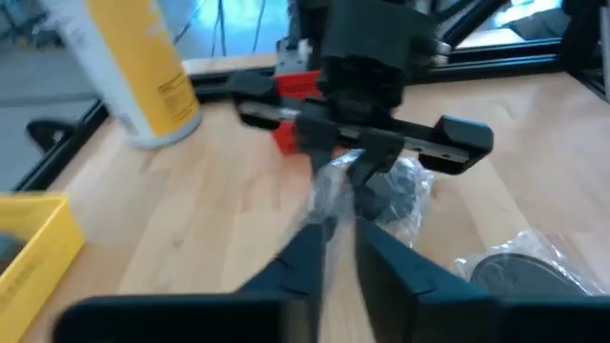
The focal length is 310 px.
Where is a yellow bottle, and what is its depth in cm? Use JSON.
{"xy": [112, 30], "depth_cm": 32.1}
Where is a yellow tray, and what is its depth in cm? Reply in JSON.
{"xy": [36, 218], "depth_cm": 30.0}
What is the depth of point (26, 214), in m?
0.300
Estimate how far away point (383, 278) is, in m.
0.074
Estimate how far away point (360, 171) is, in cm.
21.6
